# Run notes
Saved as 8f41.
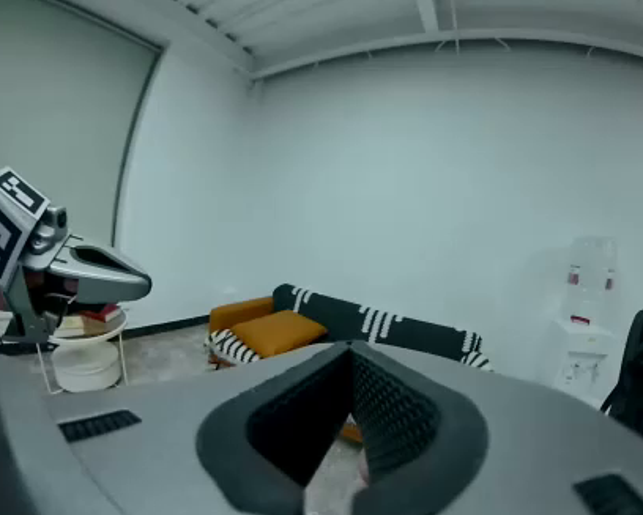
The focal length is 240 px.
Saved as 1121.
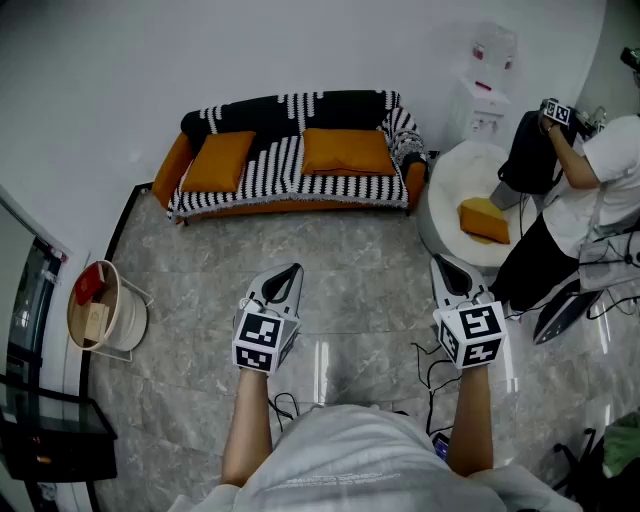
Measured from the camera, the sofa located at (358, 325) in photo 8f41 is 5 feet away.
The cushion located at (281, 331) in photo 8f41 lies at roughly 5 feet from the camera.
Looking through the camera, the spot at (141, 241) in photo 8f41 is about 6 feet away.
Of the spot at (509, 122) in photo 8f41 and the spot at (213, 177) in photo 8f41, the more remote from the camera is the spot at (213, 177) in photo 8f41.
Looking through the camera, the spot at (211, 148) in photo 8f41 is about 7 feet away.
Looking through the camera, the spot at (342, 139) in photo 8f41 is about 6 feet away.
